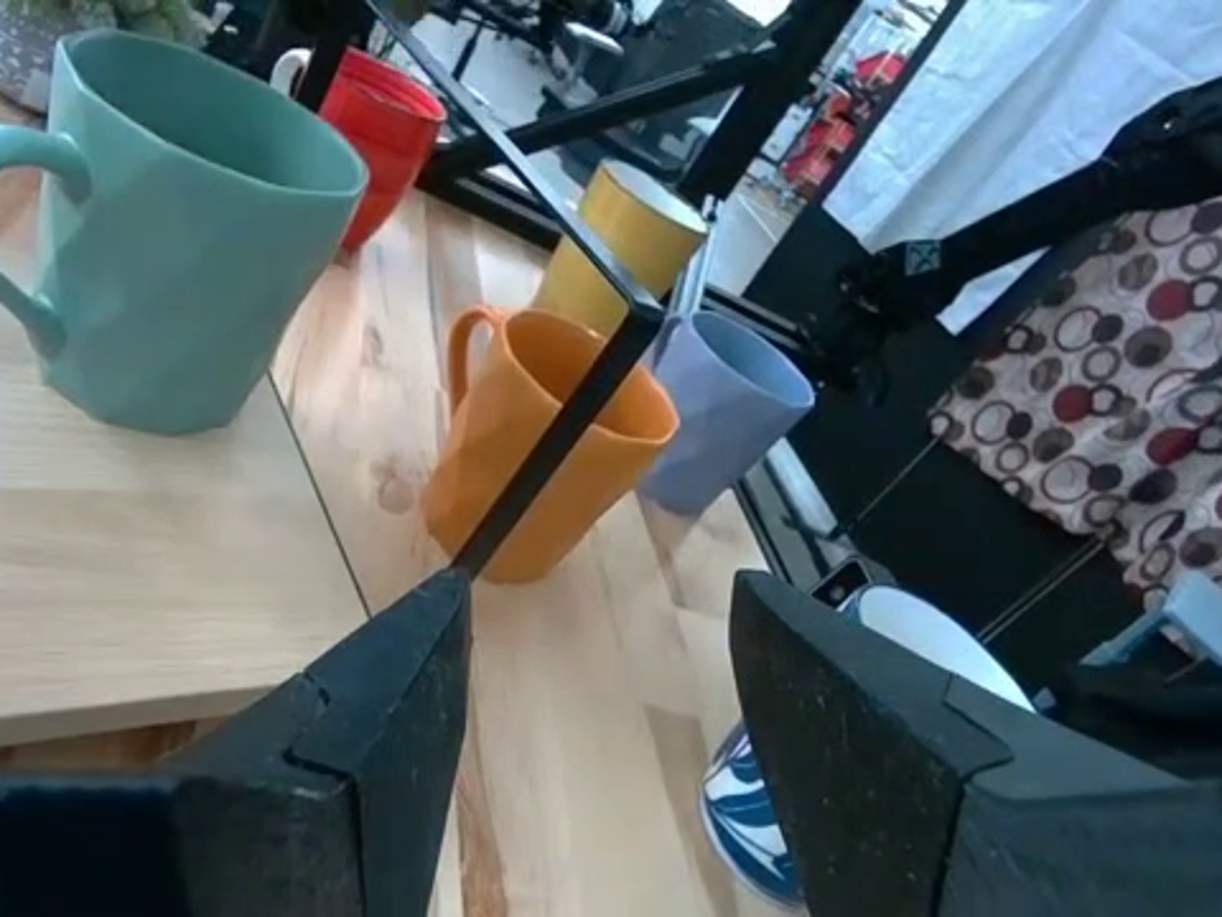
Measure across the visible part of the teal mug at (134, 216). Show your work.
True span ≈ 11.6 cm
Opposite edges: (38, 357), (235, 69)
Span in pixels = √((235 - 38)² + (357 - 69)²) = 349 px
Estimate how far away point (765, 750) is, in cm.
9.5
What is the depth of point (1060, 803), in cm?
5.1
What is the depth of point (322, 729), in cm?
6.3
